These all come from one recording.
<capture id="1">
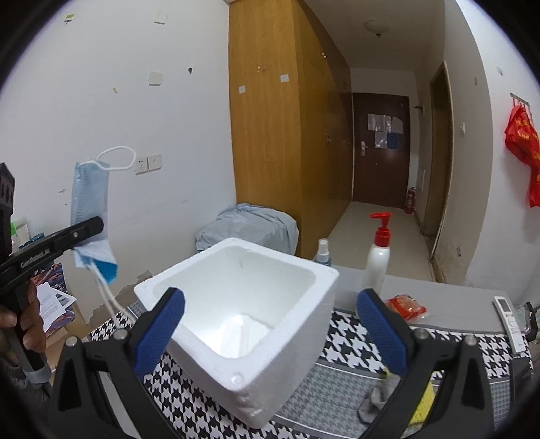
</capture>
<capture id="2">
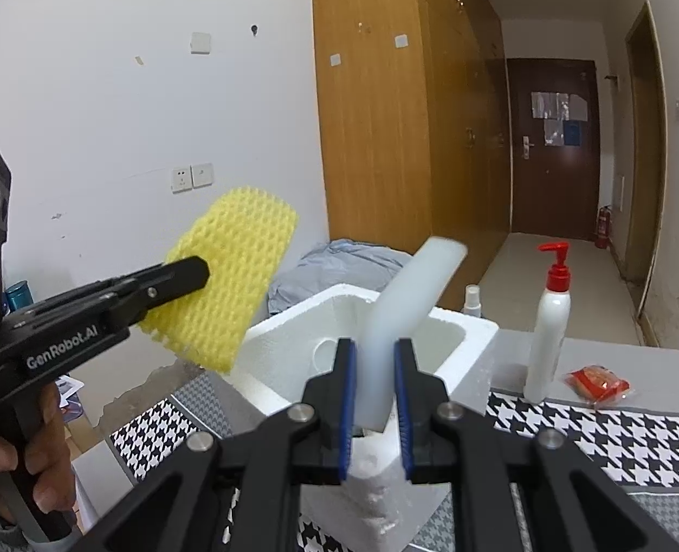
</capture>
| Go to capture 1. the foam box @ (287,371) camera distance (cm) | 16.6 |
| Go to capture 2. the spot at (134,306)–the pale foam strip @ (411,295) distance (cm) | 12.3 |
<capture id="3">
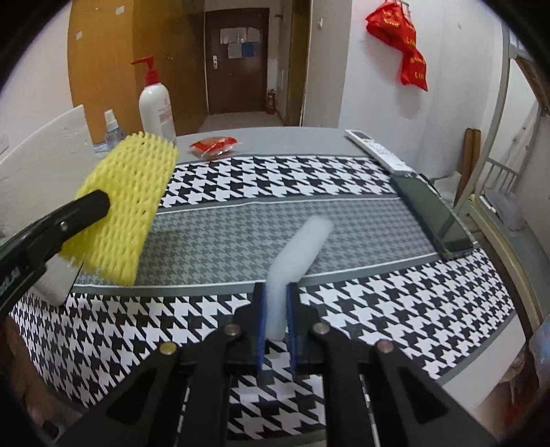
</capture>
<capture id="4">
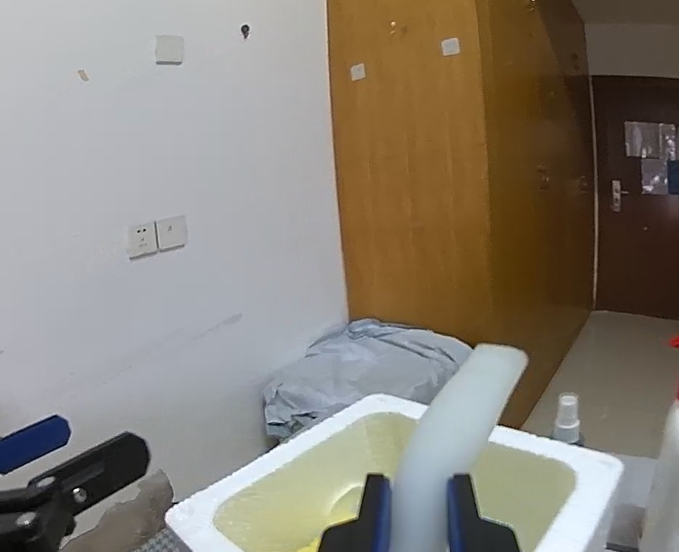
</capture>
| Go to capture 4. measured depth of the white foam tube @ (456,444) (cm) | 12.1 |
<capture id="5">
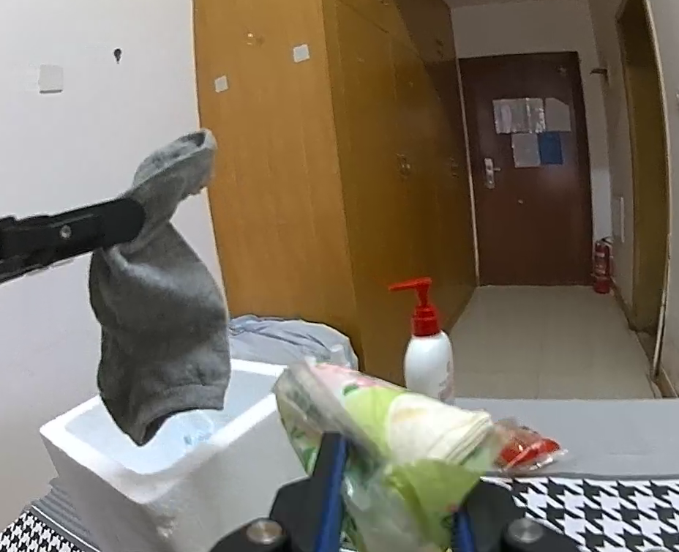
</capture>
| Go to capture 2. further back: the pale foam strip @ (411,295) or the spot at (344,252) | spot at (344,252) |
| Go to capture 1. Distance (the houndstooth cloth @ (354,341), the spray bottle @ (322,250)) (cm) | 17.9 |
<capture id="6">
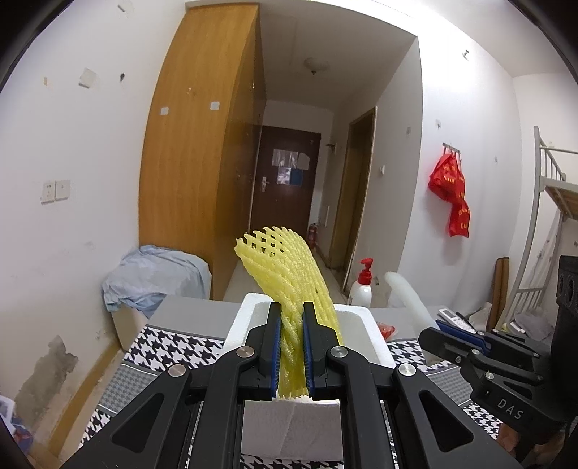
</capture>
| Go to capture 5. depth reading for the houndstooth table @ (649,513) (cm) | 28.6 |
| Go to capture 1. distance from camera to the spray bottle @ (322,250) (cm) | 37.4 |
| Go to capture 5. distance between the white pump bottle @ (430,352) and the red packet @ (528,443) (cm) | 14.4 |
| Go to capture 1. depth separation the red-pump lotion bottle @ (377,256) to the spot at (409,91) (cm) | 204.7 |
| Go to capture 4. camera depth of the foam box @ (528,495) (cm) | 21.0 |
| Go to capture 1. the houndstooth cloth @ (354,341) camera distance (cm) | 29.5 |
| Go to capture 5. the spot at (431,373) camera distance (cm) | 40.2 |
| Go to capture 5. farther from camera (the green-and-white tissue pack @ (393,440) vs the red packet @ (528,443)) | red packet |
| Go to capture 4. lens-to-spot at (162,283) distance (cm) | 114.5 |
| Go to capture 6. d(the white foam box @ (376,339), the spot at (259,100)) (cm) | 309.2 |
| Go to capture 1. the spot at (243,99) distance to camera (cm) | 135.1 |
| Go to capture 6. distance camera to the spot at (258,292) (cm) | 219.3 |
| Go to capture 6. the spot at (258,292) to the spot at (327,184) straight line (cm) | 223.2 |
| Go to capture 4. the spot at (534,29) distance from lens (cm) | 173.4 |
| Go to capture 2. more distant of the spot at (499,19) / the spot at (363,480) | spot at (499,19) |
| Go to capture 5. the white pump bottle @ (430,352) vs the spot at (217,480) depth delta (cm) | 16.8 |
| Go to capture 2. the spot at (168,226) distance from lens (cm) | 106.0 |
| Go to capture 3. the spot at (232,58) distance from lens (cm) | 253.0 |
